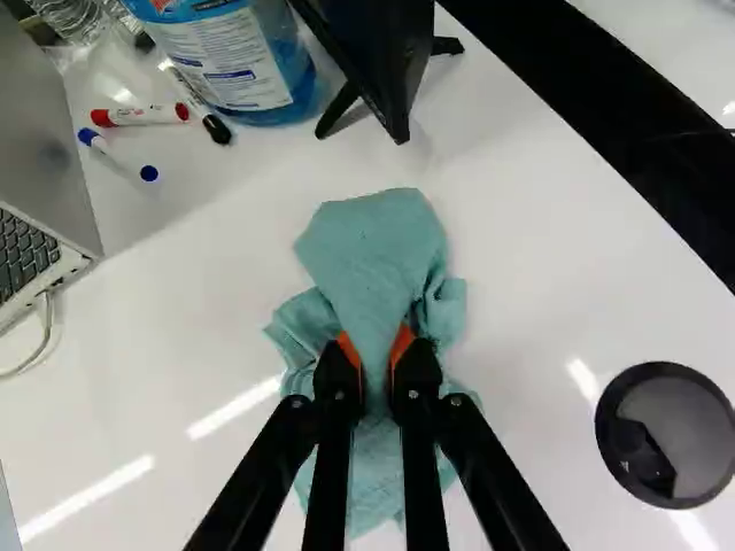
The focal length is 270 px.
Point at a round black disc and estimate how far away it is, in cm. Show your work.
Location: (677, 425)
Opposite edges: (664, 362), (664, 509)
Size in pixels = 509 - 362 = 147 px
Real size ≈ 9.1 cm
Distance from the camera = focal length × real size / size in pixels = 270 × 9.1 / 147 = 16.7 cm
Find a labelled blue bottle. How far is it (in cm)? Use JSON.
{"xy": [237, 63], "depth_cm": 20.3}
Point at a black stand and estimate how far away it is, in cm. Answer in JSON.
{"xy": [373, 45], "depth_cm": 14.2}
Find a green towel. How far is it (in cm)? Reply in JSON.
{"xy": [373, 248], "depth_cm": 16.3}
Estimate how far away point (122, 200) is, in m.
0.278
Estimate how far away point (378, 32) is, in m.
0.130
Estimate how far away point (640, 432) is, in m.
0.172
